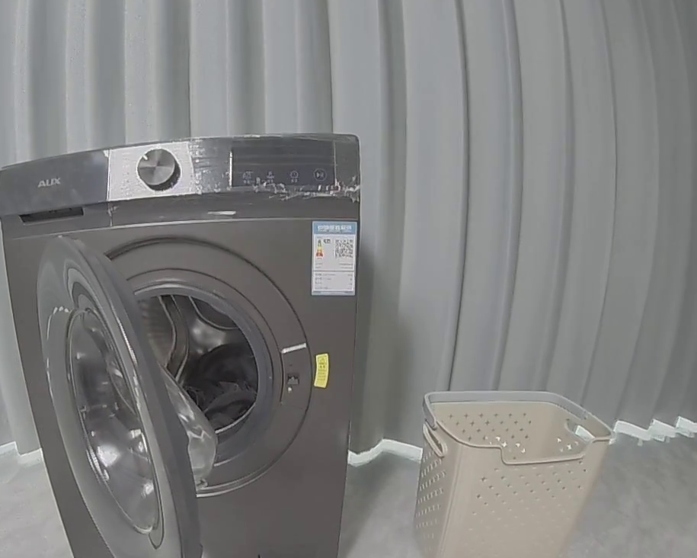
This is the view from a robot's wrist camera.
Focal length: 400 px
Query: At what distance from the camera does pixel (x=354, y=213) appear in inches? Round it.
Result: approximately 24 inches
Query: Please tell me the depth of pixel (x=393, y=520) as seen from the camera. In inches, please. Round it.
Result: approximately 36 inches
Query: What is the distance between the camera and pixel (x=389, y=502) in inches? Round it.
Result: approximately 39 inches
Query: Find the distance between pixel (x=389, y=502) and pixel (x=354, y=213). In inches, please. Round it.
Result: approximately 32 inches
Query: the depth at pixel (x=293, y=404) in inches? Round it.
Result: approximately 25 inches
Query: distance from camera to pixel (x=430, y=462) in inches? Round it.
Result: approximately 32 inches
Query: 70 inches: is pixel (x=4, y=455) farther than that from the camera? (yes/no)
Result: no
